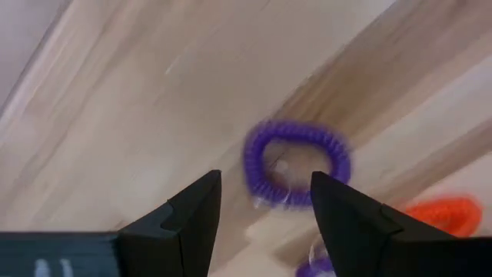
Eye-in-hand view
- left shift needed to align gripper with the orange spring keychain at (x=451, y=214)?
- no
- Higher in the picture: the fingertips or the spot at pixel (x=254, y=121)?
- In the picture, the spot at pixel (x=254, y=121) appears higher than the fingertips.
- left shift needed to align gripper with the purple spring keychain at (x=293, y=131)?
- no
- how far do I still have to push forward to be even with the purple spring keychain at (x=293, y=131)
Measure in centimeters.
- Approx. 1.2 centimetres.
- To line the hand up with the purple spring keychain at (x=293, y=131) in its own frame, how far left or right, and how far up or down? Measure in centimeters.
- Move the gripper 1.0 centimetres right and 2.0 centimetres up.
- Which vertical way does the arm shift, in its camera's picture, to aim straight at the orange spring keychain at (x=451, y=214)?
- Go down.
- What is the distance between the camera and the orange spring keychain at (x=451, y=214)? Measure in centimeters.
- That's 12.5 centimetres.
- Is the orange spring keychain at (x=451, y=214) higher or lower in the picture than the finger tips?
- In the picture, the orange spring keychain at (x=451, y=214) appears lower than the finger tips.
